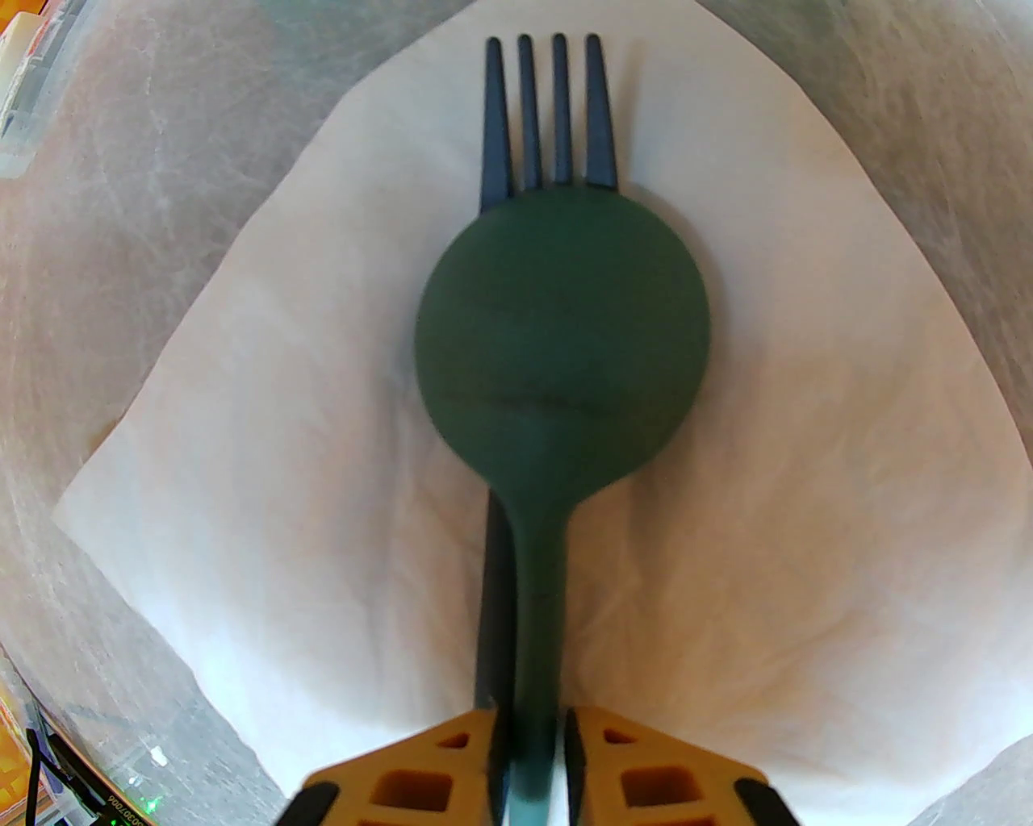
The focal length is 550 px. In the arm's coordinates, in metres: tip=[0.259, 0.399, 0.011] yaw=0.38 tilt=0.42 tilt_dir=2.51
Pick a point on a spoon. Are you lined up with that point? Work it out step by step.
Spoon: at (563, 339)
Going straight down, the gripper lands at: (536, 713)
Gap right in the image ≈ 0.005 m
Gap up in the image ≈ 0.065 m
Image right, in the arm's axes = (cos(yaw), sin(yaw)) = (cos(0.38), sin(0.38)) = (0.929, 0.371)
Image up, in the arm's axes = (-sin(yaw), cos(yaw)) = (-0.371, 0.929)
Move = gap right * image right + gap up * image up = 0.005 * (0.929, 0.371) + 0.065 * (-0.371, 0.929) = (-0.019, 0.062) m
New position = tip + move = (0.259, 0.399) + (-0.019, 0.062) = (0.240, 0.461) m
Length of the move = sqrt((-0.019)^2 + 0.062^2) = 0.065 m
Lined up (within 0.02 m)? 0.065 >= 0.02, so no
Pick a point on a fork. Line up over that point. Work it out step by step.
Fork: at (531, 129)
Going straight down, the gripper lands at: (536, 713)
Gap right in the image ≈ 0.000 m
Gap up in the image ≈ 0.101 m
Image right, in the arm's axes = (cos(yaw), sin(yaw)) = (cos(0.38), sin(0.38)) = (0.929, 0.371)
Image up, in the arm's axes = (-sin(yaw), cos(yaw)) = (-0.371, 0.929)
Move = gap right * image right + gap up * image up = 0.000 * (0.929, 0.371) + 0.101 * (-0.371, 0.929) = (-0.037, 0.094) m
New position = tip + move = (0.259, 0.399) + (-0.037, 0.094) = (0.222, 0.493) m
Length of the move = sqrt((-0.037)^2 + 0.094^2) = 0.101 m
Lined up before moving (within 0.02 m)? 0.101 >= 0.02, so no
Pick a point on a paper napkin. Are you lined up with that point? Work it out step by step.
Paper napkin: at (807, 388)
Going straight down, the gripper lands at: (536, 713)
Gap right in the image ≈ 0.042 m
Gap up in the image ≈ 0.059 m
Image right, in the arm's axes = (cos(yaw), sin(yaw)) = (cos(0.38), sin(0.38)) = (0.929, 0.371)
Image up, in the arm's axes = (-sin(yaw), cos(yaw)) = (-0.371, 0.929)
Move = gap right * image right + gap up * image up = 0.042 * (0.929, 0.371) + 0.059 * (-0.371, 0.929) = (0.017, 0.070) m
New position = tip + move = (0.259, 0.399) + (0.017, 0.070) = (0.276, 0.469) m
Length of the move = sqrt(0.017^2 + 0.070^2) = 0.072 m
Lined up (within 0.02 m)? 0.072 >= 0.02, so no
